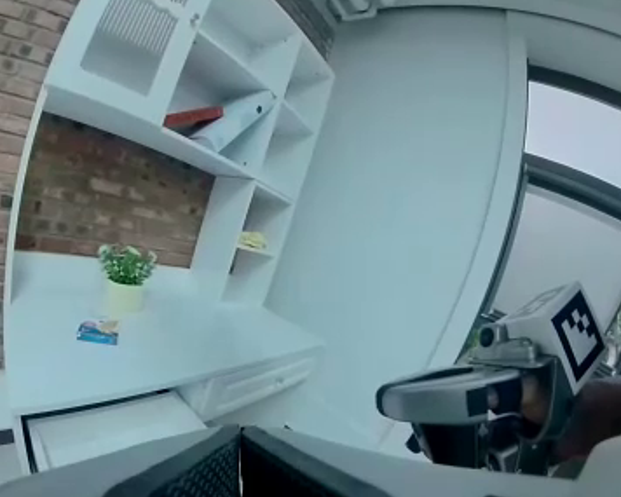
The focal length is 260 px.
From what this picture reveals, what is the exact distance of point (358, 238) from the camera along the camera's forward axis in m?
1.35

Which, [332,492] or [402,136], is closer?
[332,492]

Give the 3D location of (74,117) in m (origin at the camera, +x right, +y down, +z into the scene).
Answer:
(-0.646, -0.426, 0.551)

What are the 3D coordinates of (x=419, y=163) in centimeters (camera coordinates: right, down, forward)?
(52.8, -41.3, 129.2)

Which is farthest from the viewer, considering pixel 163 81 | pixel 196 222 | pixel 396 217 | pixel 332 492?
pixel 396 217

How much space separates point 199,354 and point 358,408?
0.97 metres

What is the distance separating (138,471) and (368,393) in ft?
4.38

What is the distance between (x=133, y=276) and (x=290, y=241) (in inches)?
38.02

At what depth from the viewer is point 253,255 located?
4.027ft

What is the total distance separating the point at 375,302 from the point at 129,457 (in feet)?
4.17

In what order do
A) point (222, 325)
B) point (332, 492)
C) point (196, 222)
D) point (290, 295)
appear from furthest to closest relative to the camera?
point (290, 295) > point (196, 222) > point (222, 325) > point (332, 492)

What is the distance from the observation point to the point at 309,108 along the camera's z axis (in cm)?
124.2

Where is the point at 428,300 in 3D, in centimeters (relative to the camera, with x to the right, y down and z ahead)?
(52.9, 21.6, 116.8)

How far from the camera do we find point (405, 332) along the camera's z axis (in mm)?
1178

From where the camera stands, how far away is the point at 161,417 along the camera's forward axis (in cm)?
47.6

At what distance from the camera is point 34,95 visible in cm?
47.6

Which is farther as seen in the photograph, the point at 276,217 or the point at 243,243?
the point at 276,217

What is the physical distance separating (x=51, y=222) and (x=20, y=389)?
26.11 inches

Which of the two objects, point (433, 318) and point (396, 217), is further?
point (396, 217)

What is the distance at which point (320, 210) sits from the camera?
1.46m

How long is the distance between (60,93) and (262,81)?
2.087 feet

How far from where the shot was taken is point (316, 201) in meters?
1.48

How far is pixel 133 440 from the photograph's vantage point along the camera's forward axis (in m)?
0.39
